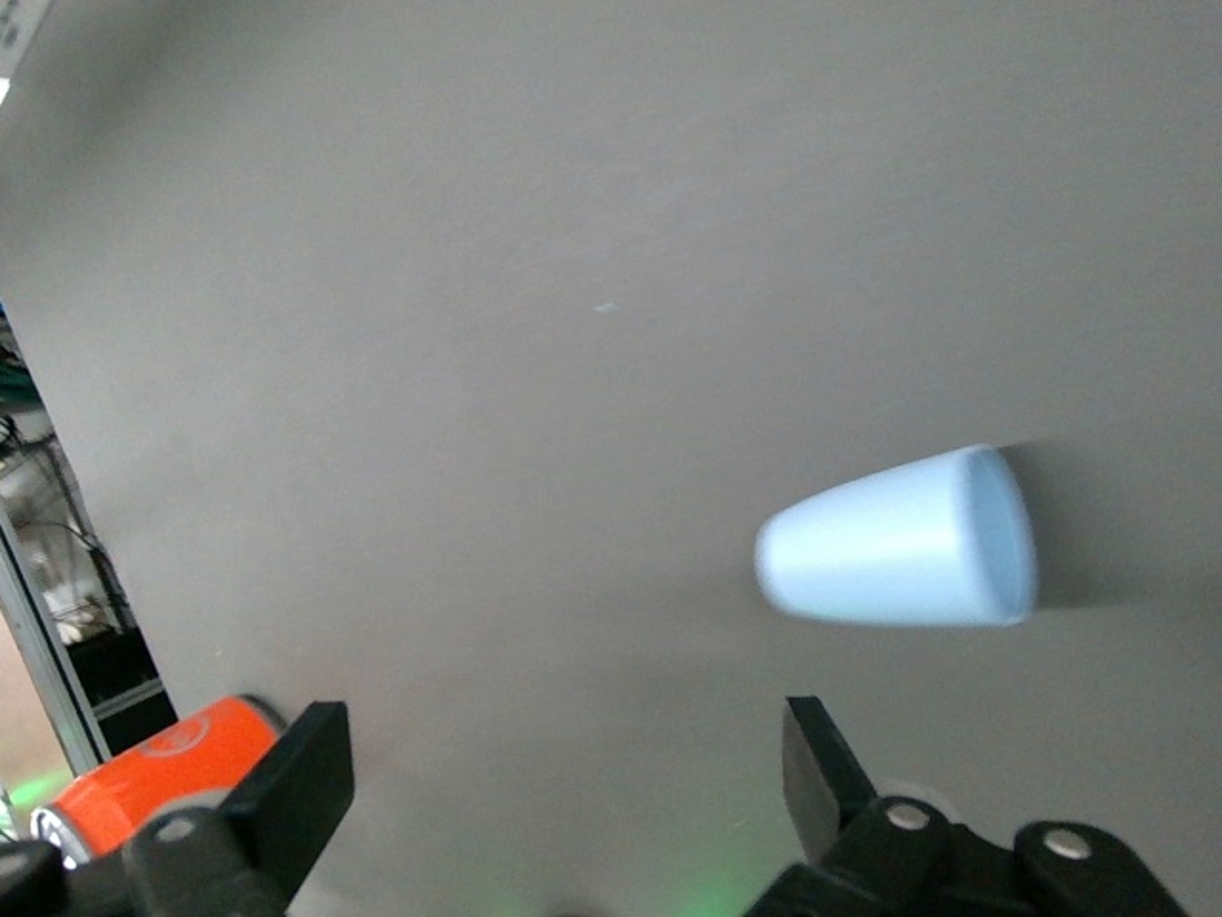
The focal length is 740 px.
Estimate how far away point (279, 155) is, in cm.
57.6
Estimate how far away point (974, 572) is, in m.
0.290
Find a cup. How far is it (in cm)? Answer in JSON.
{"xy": [900, 541], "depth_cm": 31.1}
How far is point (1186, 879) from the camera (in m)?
0.347
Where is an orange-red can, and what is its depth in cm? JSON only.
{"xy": [151, 776], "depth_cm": 74.3}
